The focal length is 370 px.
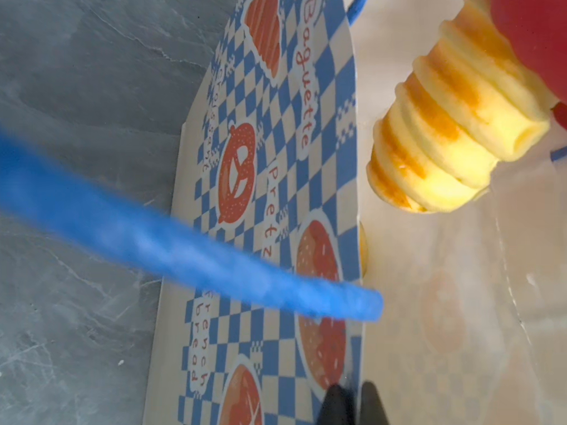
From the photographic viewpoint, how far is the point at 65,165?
33.5 cm

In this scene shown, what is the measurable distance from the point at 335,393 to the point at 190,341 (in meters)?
0.164

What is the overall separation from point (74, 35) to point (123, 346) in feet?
0.842

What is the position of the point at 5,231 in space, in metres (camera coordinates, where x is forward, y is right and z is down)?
(0.310, -0.193, 0.011)

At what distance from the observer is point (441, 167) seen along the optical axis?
0.155 metres

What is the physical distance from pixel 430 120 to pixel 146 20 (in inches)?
13.64

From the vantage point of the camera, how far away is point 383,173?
0.177 meters

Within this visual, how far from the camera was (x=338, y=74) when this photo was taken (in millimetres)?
110

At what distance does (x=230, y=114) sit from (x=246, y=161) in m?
0.048

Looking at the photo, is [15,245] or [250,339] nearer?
[250,339]

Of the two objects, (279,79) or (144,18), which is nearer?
(279,79)

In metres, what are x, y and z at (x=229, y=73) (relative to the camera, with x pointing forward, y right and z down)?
(0.223, -0.029, -0.076)

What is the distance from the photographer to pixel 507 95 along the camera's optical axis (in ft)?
0.435

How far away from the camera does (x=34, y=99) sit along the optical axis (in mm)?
340

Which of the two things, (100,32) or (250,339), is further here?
(100,32)

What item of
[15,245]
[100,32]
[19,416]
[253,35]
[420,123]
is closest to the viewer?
[420,123]

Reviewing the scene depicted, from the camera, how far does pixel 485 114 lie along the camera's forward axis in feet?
0.454

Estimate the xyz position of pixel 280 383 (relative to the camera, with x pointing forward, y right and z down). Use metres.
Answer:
(0.128, 0.000, 0.053)

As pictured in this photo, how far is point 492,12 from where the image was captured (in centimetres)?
12.4

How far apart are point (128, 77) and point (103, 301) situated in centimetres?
19.0

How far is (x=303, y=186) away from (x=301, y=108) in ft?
0.089

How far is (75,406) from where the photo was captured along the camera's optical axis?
29.8 cm

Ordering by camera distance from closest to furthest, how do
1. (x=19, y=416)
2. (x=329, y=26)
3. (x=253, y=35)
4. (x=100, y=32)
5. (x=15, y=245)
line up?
(x=329, y=26) < (x=253, y=35) < (x=19, y=416) < (x=15, y=245) < (x=100, y=32)
